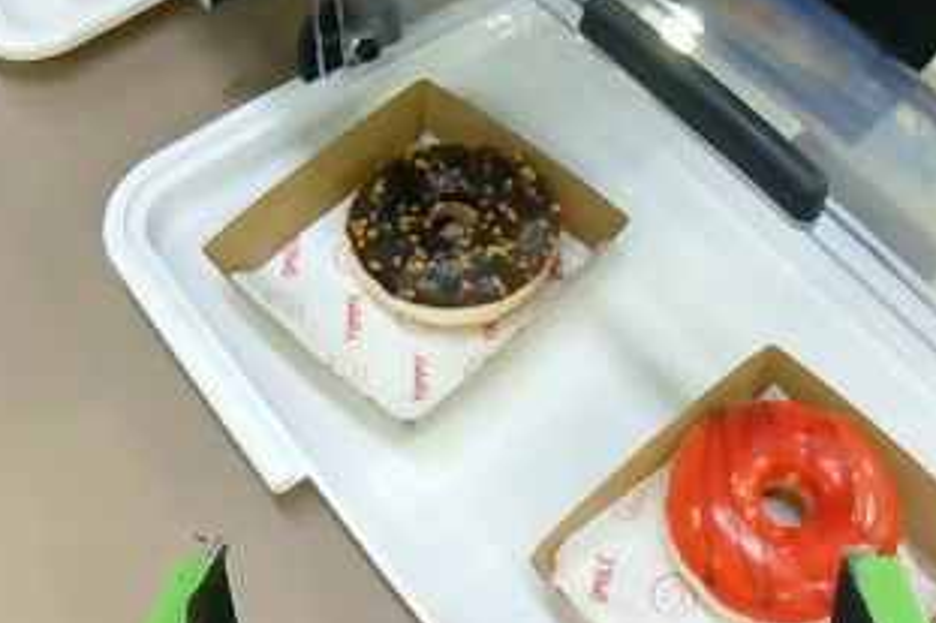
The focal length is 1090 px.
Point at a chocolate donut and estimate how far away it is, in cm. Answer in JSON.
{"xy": [455, 227], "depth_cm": 47.7}
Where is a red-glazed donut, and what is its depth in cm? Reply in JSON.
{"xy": [768, 570], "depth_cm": 38.6}
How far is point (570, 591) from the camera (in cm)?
39.5
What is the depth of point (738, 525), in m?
0.393
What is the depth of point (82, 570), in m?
0.413
